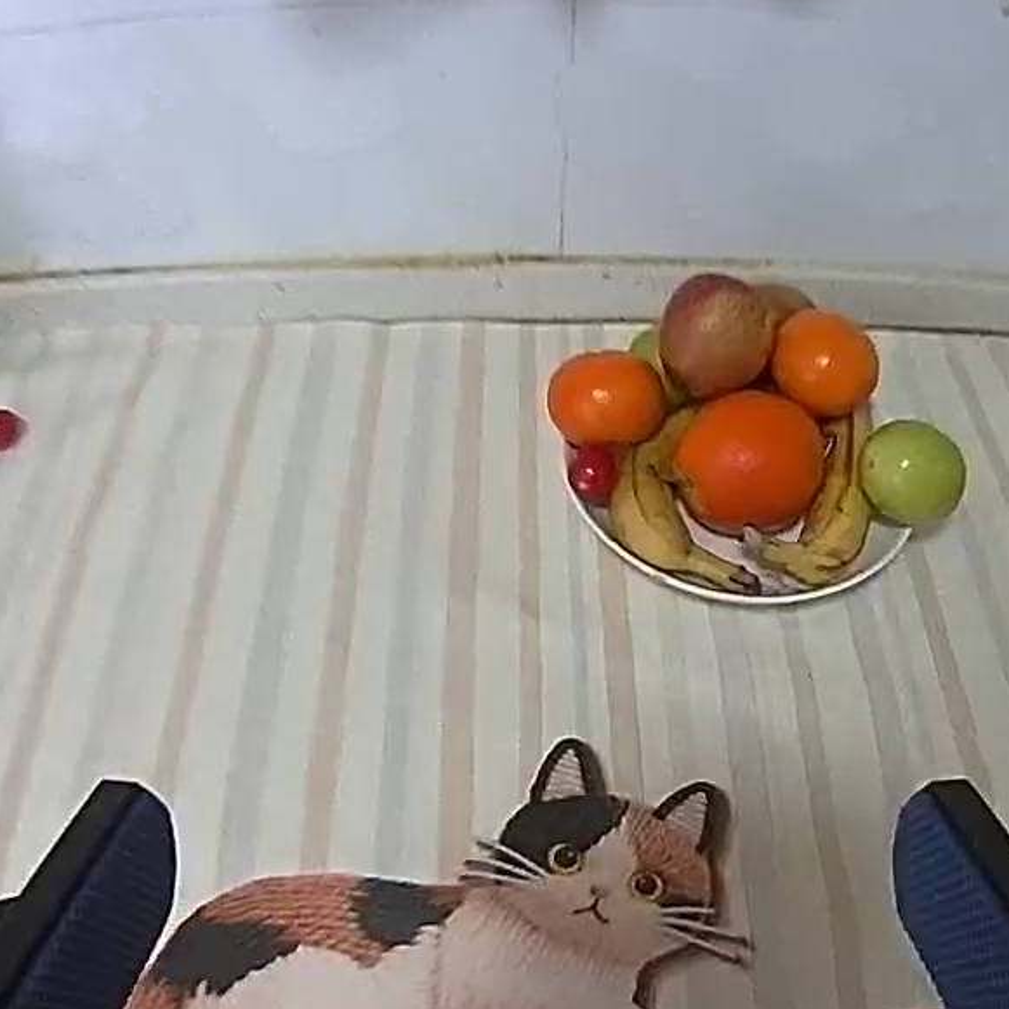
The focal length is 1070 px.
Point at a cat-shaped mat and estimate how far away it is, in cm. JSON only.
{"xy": [450, 954], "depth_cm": 42.9}
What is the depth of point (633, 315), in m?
0.722
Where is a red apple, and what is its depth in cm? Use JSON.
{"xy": [712, 332], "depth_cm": 54.5}
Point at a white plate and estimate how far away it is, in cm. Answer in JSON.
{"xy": [865, 570], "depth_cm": 53.8}
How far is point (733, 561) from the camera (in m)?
0.539
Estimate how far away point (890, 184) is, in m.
0.658
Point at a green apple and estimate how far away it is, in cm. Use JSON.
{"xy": [910, 469], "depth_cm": 53.5}
